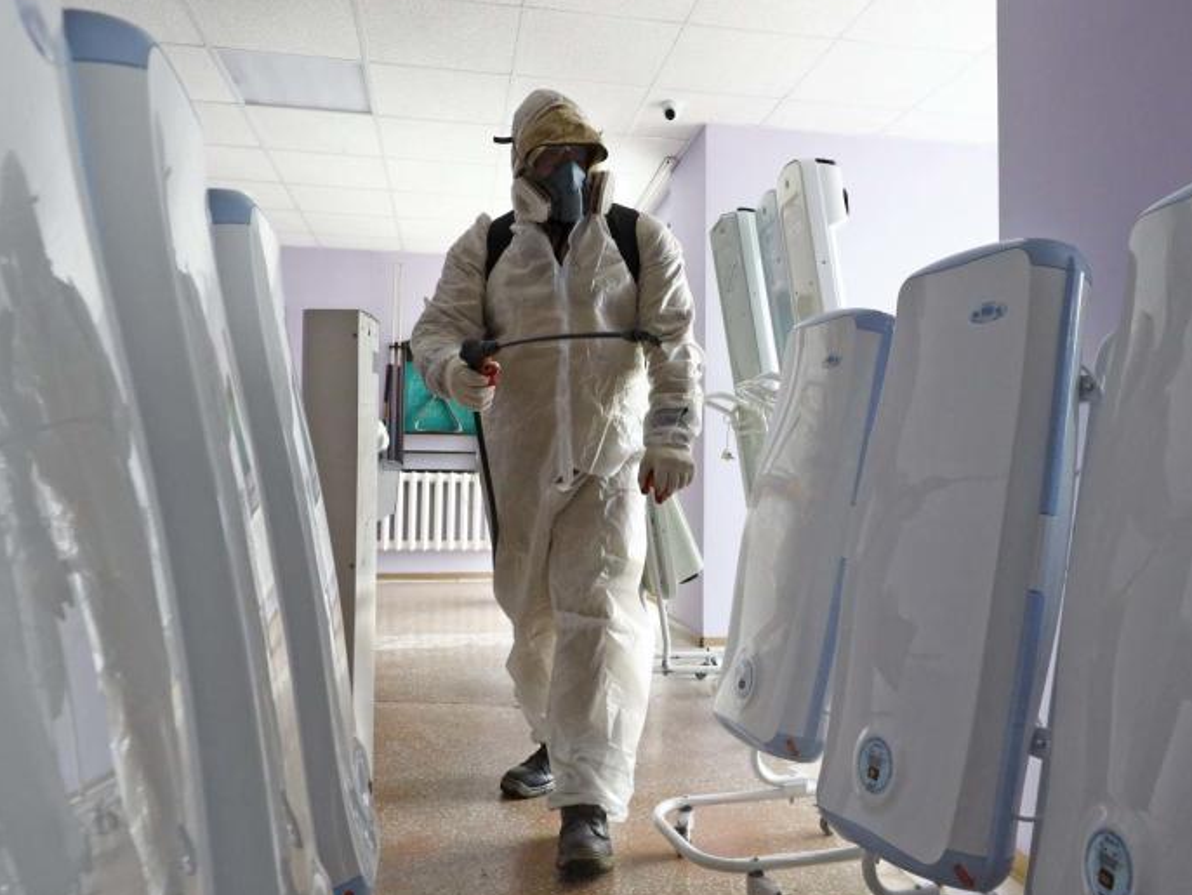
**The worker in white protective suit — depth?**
8.5 ft

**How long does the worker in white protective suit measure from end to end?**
5.8 ft

